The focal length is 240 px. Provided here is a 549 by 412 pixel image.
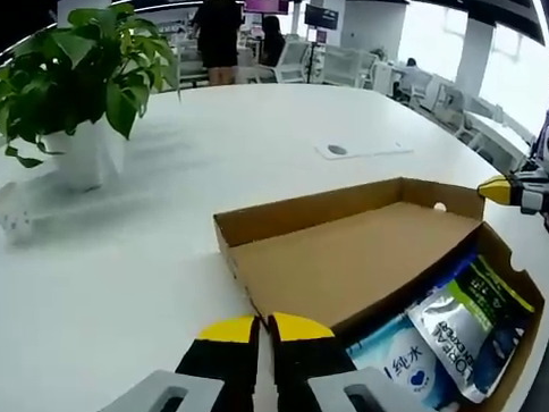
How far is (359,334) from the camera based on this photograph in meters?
0.168

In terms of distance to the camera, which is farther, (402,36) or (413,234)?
(402,36)

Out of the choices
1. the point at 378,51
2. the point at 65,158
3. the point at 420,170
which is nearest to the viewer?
the point at 65,158

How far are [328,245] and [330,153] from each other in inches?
11.10

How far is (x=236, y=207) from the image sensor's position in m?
0.331

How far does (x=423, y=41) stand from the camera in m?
3.550

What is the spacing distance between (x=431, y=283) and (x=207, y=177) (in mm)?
347

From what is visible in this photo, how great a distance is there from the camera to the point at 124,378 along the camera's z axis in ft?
0.474

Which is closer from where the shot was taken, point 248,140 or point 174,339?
point 174,339

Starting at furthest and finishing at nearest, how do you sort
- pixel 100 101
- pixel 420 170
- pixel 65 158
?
pixel 420 170, pixel 65 158, pixel 100 101

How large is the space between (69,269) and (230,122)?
472 mm

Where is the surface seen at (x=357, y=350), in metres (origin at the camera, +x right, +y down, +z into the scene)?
(0.068, 0.116, 0.160)

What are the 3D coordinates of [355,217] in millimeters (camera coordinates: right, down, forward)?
(108, 15, 306)

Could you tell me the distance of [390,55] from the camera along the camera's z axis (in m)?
4.333

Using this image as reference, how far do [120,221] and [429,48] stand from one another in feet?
19.346

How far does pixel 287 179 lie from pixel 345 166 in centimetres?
13.0

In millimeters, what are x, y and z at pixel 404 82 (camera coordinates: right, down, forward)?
(2574, -2428, 3770)

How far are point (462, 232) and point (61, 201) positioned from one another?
0.595 m

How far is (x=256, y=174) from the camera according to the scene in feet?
1.299

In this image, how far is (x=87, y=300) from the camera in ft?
0.637

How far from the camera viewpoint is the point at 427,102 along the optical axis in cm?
379.1

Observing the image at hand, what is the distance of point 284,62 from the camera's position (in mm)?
2295
